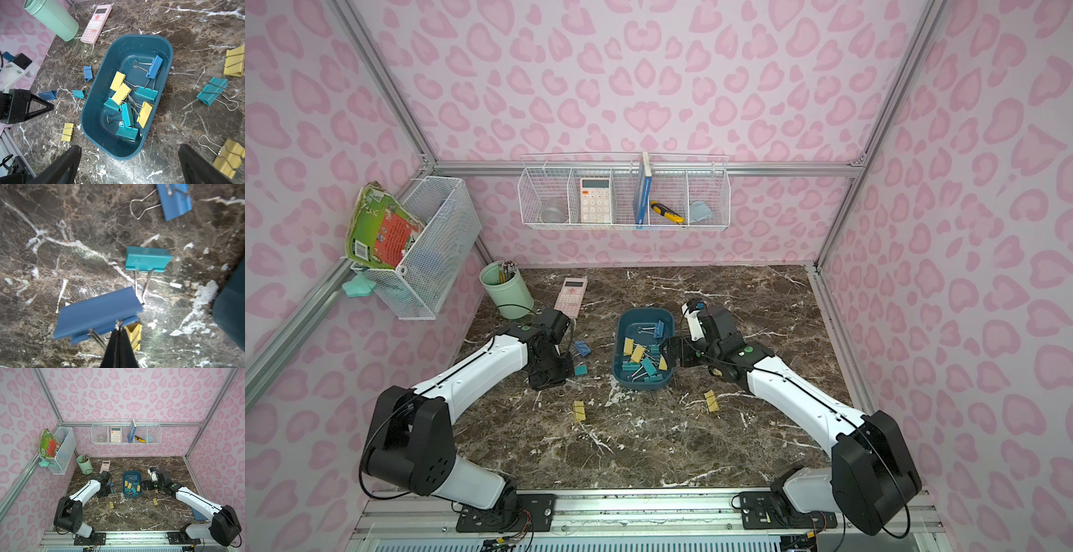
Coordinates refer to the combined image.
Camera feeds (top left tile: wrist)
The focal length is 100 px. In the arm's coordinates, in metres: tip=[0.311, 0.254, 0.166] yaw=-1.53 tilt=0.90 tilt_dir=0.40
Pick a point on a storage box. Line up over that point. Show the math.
Storage box: at (96, 127)
Spot straight below the gripper: (157, 141)
Error right in the picture ~ -0.147 m
Error up in the picture ~ 0.028 m
Picture right, in the arm's axes = (cos(yaw), sin(yaw)) = (cos(-1.53), sin(-1.53)) = (0.041, -0.999)
Picture up, in the arm's axes = (-sin(yaw), cos(yaw)) = (0.999, 0.041)
Move = error right * picture right + error up * picture up = -0.147 * (0.041, -0.999) + 0.028 * (0.999, 0.041) = (0.022, 0.148) m
Goal = tip + move = (0.311, 0.254) + (0.022, 0.148) = (0.333, 0.402) m
Length of the move = sqrt(0.022**2 + 0.148**2) = 0.150 m
Lined up to begin with (within 0.02 m)? 0.150 >= 0.02, so no
